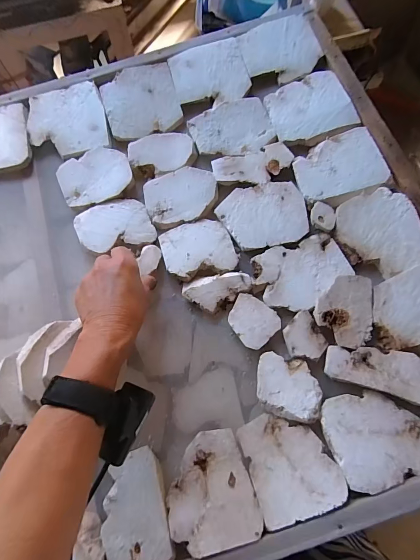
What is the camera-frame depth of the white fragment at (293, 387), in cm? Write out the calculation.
Edge pixels: (294, 359), (294, 421)
Real size across the line of sight ≈ 6.9 cm
Apparent size = 421 − 359 = 62 px
Focal length ≈ 330 px
Depth = focal length × real size / apparent size = 330 × 6.9 / 62 = 36.7 cm
